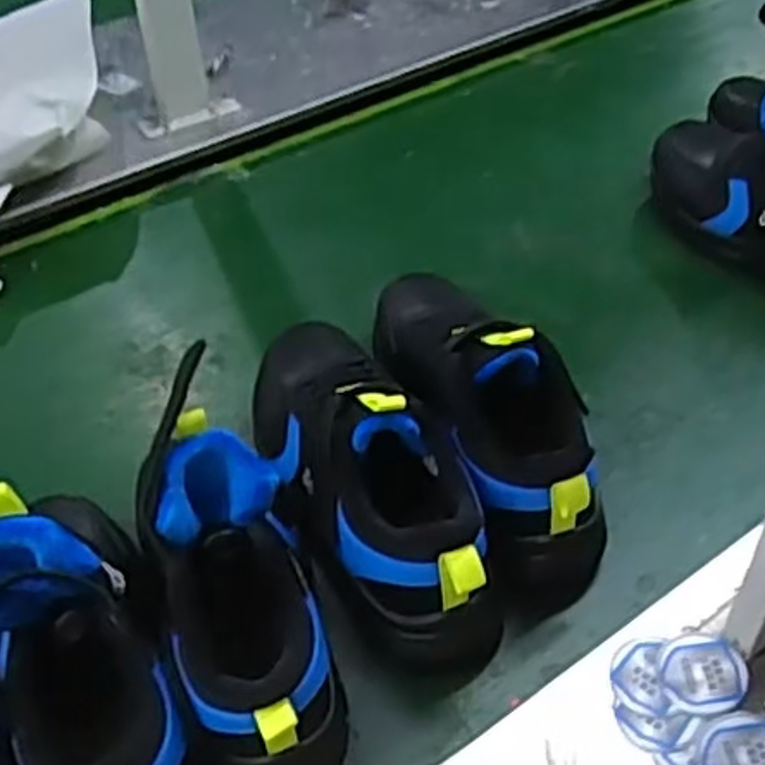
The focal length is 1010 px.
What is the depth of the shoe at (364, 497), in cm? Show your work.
Edges: (291, 324), (481, 665)
Actual size across the view ≈ 23.6 cm
Size in pixels = √((481 − 291)² + (665 − 324)²) = 390 px
Distance = focal length × actual size ÷ size in pixels = 1010 × 23.6 ÷ 390 = 61.1 cm
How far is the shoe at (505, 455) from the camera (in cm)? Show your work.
Edges: (410, 272), (586, 592)
Actual size across the view ≈ 23.7 cm
Size in pixels = √((586 − 410)² + (592 − 272)²) = 365 px
Distance = focal length × actual size ÷ size in pixels = 1010 × 23.7 ÷ 365 = 65.6 cm
